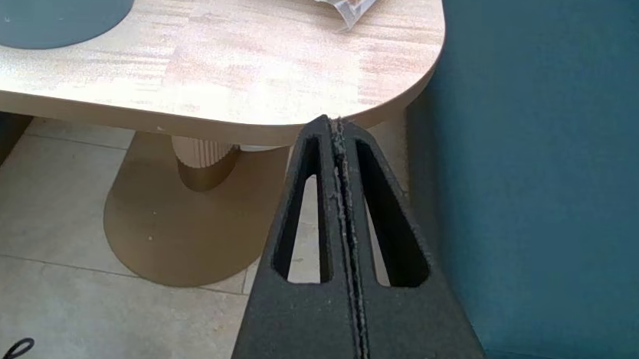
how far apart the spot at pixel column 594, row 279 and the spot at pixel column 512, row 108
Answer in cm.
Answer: The Euclidean distance from the spot at pixel column 594, row 279 to the spot at pixel column 512, row 108 measures 28.6 cm.
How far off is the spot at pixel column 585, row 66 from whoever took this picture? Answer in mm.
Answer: The camera is separated from the spot at pixel column 585, row 66 by 849 mm.
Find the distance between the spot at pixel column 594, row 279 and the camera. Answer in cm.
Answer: The spot at pixel column 594, row 279 is at a depth of 59.3 cm.
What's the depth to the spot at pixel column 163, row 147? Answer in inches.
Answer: Seen from the camera, the spot at pixel column 163, row 147 lies at a depth of 44.9 in.
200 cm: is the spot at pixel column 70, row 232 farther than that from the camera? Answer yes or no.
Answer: no
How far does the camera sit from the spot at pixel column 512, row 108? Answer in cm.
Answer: The camera is separated from the spot at pixel column 512, row 108 by 76.6 cm.
